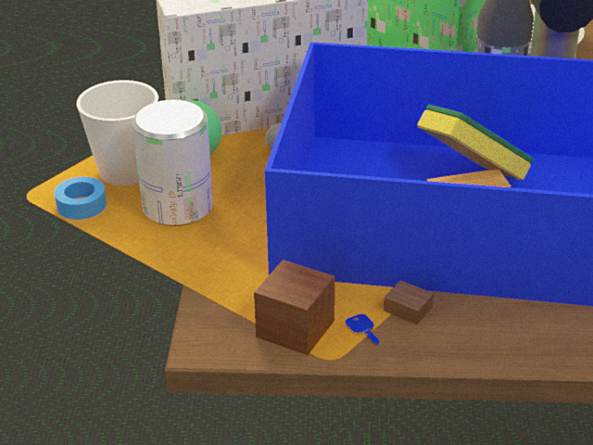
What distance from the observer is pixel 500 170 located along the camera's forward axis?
1156mm

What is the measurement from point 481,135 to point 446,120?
39 mm

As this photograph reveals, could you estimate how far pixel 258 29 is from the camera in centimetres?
122.7

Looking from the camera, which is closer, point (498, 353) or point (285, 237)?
point (498, 353)

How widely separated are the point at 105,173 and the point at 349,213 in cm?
31.8

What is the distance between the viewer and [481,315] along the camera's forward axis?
1.03 m

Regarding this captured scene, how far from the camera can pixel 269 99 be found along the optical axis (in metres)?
1.28

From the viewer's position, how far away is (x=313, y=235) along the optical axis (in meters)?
1.04

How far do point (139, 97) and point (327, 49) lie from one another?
0.692 ft

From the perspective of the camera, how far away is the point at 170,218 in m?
1.14

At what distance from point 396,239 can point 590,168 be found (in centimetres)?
30.7

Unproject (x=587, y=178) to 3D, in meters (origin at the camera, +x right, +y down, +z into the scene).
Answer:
(0.313, -0.047, 1.202)

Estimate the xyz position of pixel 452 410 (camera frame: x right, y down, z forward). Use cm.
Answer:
(29.8, 35.8, 213.7)

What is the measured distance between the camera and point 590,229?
986mm

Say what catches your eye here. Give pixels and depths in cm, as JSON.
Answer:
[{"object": "cup", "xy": [114, 133], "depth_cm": 115.9}, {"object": "sponge", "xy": [474, 142], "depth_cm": 112.1}]

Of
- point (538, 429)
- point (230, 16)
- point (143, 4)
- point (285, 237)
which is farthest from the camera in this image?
point (143, 4)

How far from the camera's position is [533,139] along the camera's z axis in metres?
1.23

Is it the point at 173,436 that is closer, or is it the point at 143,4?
the point at 173,436
